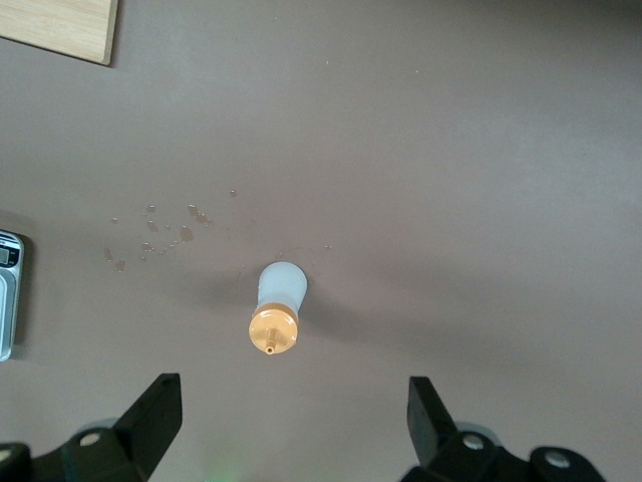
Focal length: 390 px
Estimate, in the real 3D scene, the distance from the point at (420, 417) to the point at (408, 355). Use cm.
50.3 centimetres
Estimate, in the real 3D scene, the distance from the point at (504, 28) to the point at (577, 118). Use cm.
15.9 centimetres
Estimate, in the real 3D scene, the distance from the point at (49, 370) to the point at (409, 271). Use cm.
58.8 centimetres
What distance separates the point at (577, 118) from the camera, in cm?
52.8 centimetres
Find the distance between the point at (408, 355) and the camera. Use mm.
608 millimetres
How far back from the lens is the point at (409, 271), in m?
0.576 metres
